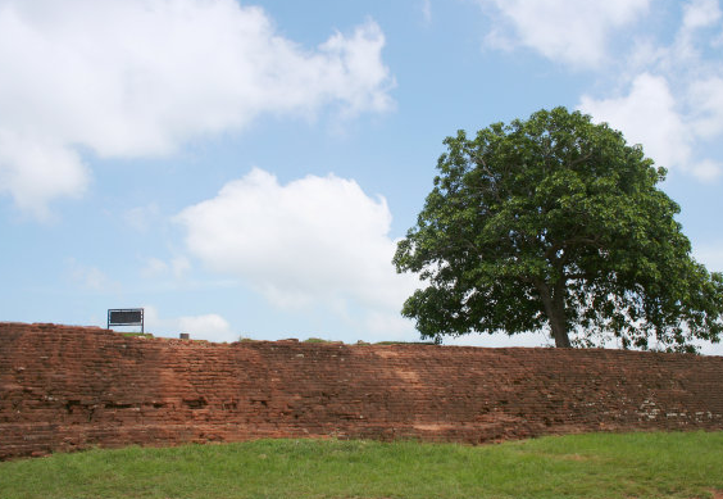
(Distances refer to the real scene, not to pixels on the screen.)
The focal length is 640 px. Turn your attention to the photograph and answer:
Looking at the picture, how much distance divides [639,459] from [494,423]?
9.49ft

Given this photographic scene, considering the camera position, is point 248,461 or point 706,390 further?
point 706,390

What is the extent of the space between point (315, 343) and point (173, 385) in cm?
282

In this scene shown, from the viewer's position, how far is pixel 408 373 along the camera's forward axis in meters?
12.5

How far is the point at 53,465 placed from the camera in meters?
8.84

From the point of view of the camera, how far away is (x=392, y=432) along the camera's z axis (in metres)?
11.1

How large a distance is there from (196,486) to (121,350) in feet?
12.0

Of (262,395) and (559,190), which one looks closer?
(262,395)

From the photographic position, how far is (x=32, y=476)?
27.8 feet

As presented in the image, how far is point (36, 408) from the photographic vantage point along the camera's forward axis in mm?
10031

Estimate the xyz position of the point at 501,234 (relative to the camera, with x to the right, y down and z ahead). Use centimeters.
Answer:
(402, -44, 1836)

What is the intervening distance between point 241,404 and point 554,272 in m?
10.3

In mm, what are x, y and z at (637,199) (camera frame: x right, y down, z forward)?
(7689, -1391, 17769)

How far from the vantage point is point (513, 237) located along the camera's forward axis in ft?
61.8

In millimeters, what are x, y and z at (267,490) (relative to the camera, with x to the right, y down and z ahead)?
(-1168, 2992, 8062)

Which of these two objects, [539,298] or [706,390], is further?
[539,298]

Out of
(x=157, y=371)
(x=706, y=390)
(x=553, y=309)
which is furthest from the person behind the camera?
(x=553, y=309)

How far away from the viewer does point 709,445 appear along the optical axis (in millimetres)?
11995

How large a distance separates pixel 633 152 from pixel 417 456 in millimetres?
13219

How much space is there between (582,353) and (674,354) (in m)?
3.05

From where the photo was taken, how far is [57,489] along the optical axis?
806 cm

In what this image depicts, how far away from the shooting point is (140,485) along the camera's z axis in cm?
818

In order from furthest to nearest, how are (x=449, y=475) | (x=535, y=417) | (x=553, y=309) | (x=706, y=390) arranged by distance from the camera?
(x=553, y=309)
(x=706, y=390)
(x=535, y=417)
(x=449, y=475)
